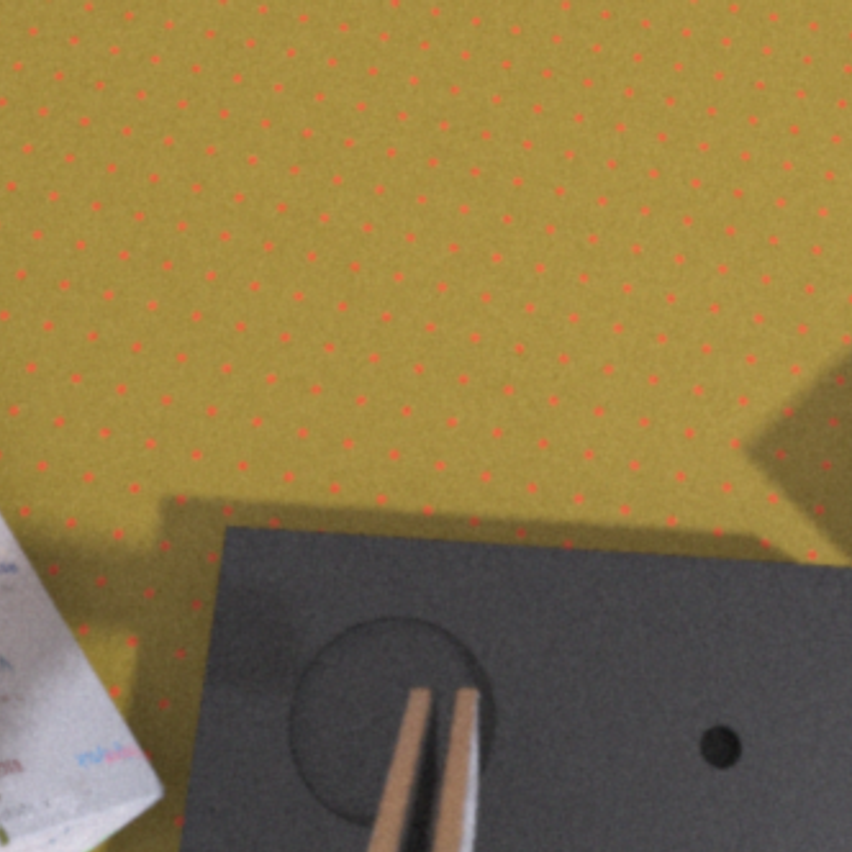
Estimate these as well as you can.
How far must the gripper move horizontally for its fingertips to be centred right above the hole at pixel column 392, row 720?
1.1 cm.
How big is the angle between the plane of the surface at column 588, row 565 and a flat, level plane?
1°.
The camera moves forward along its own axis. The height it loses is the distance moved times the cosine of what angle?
19°.
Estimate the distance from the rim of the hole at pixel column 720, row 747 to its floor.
1.1 cm.
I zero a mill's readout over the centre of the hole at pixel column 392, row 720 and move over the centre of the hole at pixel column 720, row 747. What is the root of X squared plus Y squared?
5.9 cm.
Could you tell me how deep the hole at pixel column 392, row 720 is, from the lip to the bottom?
0.4 cm.
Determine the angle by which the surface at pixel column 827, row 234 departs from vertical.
90°.
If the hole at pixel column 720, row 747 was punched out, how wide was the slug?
0.8 cm.
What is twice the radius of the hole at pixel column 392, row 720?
3.7 cm.
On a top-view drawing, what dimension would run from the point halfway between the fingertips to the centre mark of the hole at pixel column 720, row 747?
4.8 cm.
